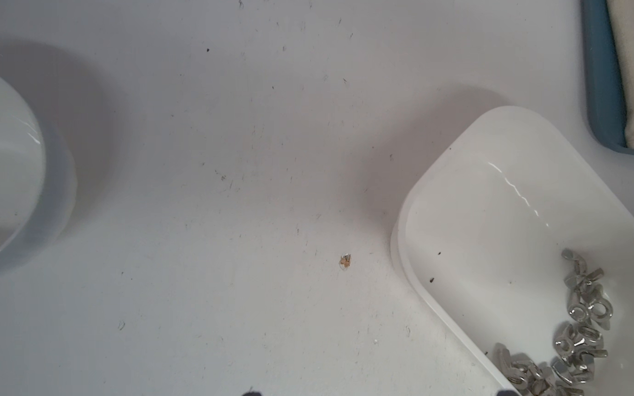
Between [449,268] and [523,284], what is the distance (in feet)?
0.245

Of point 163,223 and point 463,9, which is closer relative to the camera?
point 163,223

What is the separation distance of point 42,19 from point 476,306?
40.8cm

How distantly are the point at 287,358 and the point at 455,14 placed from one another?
13.65 inches

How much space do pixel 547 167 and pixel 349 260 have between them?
0.655 ft

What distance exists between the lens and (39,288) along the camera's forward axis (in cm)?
23.0

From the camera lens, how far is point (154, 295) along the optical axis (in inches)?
9.24

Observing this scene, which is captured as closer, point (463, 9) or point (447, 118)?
point (447, 118)

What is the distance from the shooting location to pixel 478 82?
301mm

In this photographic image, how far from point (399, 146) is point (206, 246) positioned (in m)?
0.180

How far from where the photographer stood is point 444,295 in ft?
0.828

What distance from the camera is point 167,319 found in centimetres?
23.2

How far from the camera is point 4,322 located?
225mm

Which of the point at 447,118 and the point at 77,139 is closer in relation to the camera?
the point at 77,139

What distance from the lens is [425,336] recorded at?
0.245 m

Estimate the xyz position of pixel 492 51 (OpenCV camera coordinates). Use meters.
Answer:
(0.185, -0.143, 0.311)

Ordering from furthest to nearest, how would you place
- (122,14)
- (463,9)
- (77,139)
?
(463,9) → (122,14) → (77,139)

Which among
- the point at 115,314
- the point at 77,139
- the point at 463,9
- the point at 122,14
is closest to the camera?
the point at 115,314

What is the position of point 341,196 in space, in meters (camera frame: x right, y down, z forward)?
(0.022, -0.001, 0.262)

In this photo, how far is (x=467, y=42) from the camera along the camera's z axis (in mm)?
309

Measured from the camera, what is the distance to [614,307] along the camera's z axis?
259 mm

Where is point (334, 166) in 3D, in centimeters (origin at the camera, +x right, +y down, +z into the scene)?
(1.7, -2.5, 26.6)
